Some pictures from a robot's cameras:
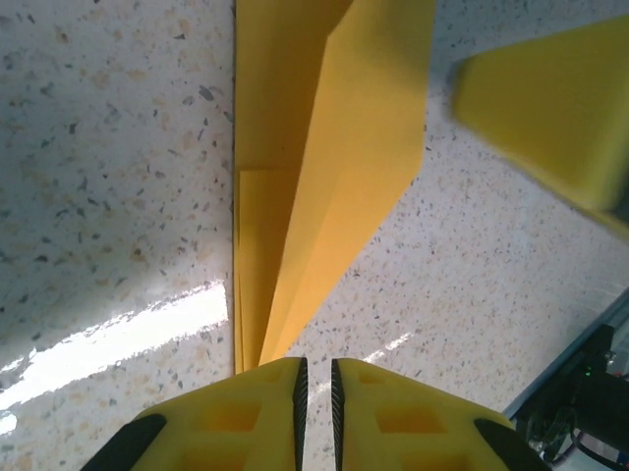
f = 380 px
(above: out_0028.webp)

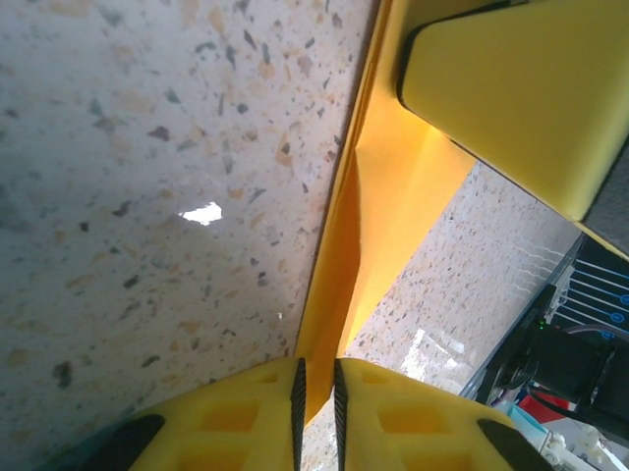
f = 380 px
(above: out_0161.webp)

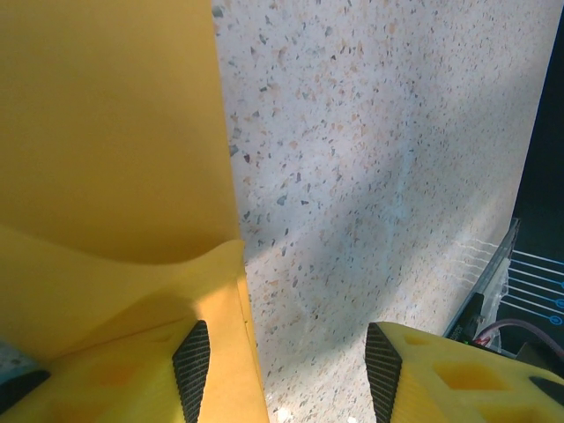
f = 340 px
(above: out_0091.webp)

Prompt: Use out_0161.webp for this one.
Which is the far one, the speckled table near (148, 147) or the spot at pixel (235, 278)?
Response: spot at pixel (235, 278)

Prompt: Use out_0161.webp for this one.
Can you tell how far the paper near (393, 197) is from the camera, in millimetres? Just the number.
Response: 100

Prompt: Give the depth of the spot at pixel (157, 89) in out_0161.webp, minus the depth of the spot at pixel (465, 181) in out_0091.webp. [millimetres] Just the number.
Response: -221

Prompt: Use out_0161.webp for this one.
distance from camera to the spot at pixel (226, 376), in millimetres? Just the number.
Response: 77

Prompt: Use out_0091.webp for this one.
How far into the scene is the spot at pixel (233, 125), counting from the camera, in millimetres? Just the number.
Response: 89

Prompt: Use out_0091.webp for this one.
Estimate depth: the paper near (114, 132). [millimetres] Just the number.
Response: 66

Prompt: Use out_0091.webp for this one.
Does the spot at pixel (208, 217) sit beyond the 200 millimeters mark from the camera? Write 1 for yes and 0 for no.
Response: 0

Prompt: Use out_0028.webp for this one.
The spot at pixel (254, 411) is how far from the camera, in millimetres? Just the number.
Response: 70

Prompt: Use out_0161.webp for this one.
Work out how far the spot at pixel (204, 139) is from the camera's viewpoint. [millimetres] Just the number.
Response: 55

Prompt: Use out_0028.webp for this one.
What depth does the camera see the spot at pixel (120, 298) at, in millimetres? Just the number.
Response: 112

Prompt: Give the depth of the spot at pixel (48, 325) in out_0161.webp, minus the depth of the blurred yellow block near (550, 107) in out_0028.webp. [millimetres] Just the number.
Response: -27

